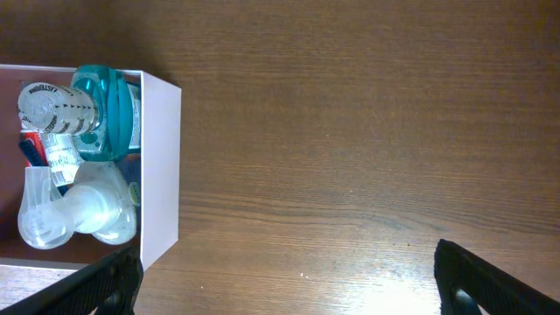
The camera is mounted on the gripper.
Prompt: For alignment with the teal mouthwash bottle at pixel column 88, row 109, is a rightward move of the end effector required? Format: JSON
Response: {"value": false}

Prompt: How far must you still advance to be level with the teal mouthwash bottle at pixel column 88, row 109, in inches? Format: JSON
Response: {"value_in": 4.8}

